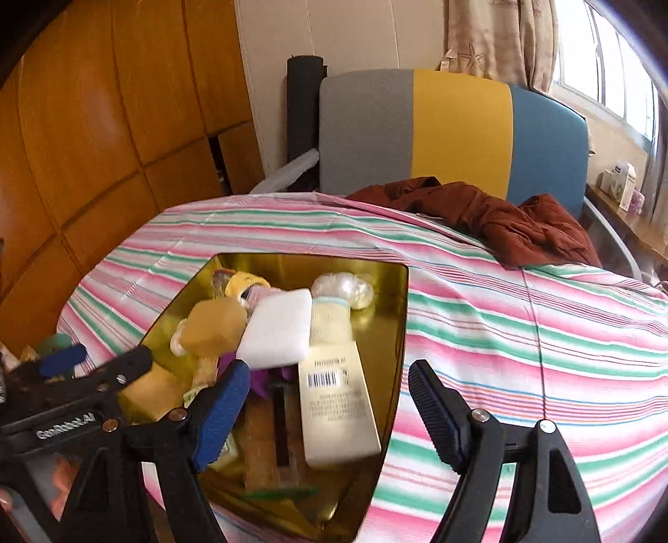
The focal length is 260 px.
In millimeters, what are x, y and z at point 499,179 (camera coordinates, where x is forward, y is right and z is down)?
(715, 627, -410)

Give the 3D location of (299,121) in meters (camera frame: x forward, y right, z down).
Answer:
(0.969, -0.126, -0.767)

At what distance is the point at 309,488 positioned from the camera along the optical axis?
0.149 m

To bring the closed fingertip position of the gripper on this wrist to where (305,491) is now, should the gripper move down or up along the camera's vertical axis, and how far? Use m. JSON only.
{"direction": "down", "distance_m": 0.112}

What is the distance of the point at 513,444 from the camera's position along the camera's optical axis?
5.6 centimetres

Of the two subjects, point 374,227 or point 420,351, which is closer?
point 420,351

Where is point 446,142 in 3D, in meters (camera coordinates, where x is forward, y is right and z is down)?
(0.732, 0.426, -0.533)

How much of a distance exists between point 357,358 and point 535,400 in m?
0.205

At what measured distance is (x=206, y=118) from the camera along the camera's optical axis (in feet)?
2.895

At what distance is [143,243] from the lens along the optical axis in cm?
55.6

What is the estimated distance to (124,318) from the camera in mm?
349

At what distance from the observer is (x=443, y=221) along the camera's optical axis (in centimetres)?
42.6

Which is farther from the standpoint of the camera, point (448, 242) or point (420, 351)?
point (448, 242)

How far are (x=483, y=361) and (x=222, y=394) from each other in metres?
0.256

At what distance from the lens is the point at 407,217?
17.28 inches

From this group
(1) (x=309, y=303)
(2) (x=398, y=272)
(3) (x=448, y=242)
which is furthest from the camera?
(3) (x=448, y=242)

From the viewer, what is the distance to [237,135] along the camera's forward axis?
1097mm

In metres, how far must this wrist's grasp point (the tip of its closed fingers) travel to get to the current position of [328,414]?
0.061

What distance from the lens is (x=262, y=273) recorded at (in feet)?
1.165

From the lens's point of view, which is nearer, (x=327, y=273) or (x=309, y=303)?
(x=309, y=303)

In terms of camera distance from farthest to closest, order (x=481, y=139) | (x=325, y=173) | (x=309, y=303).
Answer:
(x=325, y=173) > (x=481, y=139) > (x=309, y=303)

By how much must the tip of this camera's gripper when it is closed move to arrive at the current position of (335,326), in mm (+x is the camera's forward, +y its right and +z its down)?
(113, 7, -4)

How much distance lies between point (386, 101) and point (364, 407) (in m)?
0.993

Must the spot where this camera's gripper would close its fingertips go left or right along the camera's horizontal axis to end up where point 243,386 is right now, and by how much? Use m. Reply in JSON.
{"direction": "left", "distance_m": 0.039}

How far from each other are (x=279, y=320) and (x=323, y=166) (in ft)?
3.050

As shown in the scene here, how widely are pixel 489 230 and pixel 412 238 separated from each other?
136mm

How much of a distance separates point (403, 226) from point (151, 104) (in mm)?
1007
